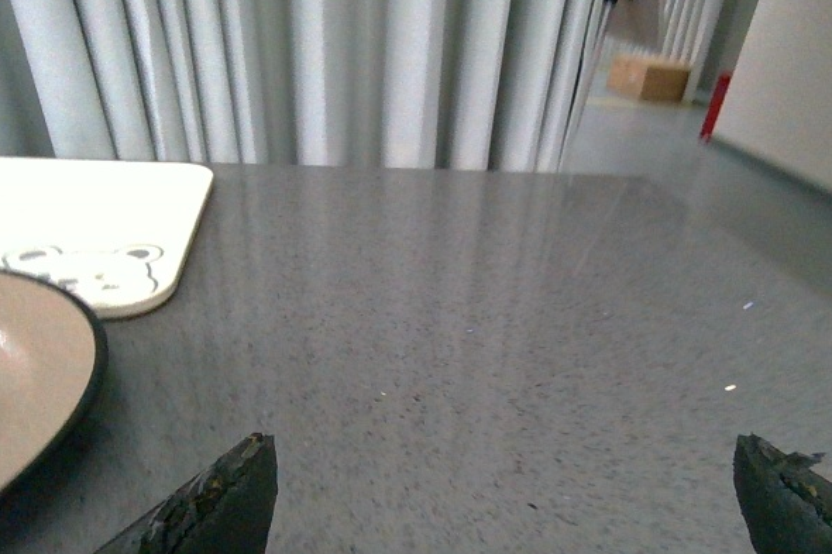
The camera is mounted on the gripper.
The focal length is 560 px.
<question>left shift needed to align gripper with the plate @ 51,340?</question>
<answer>yes</answer>
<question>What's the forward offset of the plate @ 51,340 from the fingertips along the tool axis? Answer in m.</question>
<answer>0.140 metres along the approach axis.</answer>
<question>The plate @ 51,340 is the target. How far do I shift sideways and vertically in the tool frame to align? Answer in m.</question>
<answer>Move the gripper 0.190 metres to the left and 0.063 metres down.</answer>
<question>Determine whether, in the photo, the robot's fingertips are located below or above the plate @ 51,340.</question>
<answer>The robot's fingertips appear below the plate @ 51,340 in the photo.</answer>
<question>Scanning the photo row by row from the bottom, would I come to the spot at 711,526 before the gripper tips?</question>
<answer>Yes.</answer>
